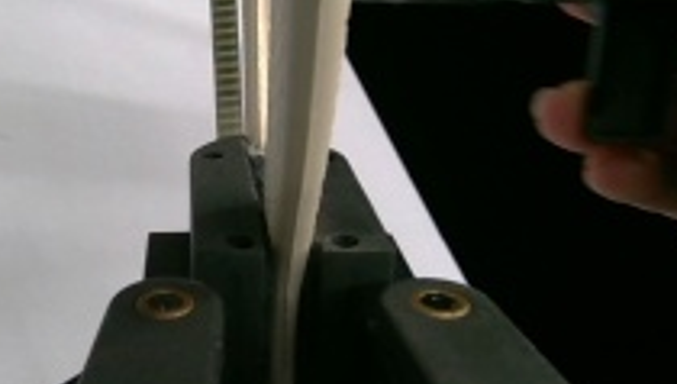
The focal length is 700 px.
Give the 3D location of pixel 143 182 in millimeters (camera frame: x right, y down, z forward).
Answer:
(-76, -4, 264)

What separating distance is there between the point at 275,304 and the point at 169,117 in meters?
0.233

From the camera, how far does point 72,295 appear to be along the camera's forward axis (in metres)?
0.206

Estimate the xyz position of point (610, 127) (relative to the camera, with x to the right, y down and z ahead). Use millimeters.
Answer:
(64, -16, 182)

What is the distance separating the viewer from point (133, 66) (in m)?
0.299

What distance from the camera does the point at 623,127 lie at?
181 millimetres

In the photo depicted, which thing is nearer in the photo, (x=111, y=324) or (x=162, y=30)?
(x=111, y=324)

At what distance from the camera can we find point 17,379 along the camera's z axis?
0.577ft

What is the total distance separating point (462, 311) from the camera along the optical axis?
7.9 cm

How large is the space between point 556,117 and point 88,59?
180mm

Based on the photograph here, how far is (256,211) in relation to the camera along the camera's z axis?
0.092 metres

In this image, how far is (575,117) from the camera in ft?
0.620

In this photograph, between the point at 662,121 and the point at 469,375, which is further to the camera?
the point at 662,121

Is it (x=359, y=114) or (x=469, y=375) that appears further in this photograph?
(x=359, y=114)

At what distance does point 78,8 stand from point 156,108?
5.4cm

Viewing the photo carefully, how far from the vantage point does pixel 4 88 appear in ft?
0.737

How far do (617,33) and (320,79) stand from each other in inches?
5.13
